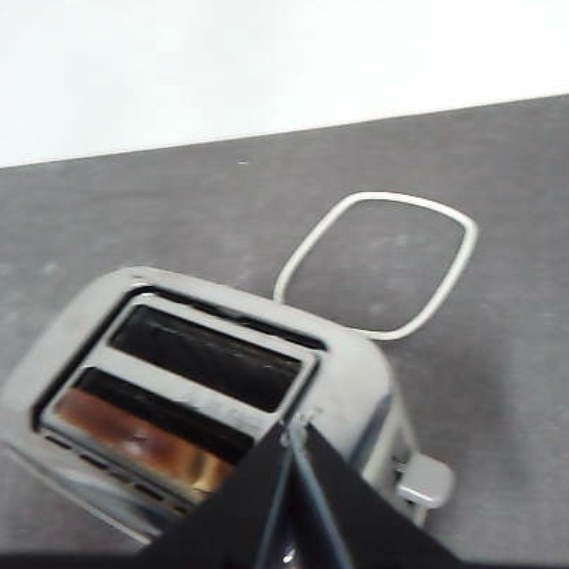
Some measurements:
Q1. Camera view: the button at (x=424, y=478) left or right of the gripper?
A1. right

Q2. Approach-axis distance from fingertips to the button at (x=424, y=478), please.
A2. ~19.2 centimeters

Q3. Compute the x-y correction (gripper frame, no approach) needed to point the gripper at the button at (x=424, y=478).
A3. 6.9 centimeters to the right, 15.0 centimeters down

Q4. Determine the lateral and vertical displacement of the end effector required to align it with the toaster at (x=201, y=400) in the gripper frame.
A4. 5.9 centimeters to the left, 11.1 centimeters down

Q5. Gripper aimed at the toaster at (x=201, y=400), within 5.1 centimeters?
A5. no

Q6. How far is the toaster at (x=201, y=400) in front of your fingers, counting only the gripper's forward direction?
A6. ~21.4 centimeters

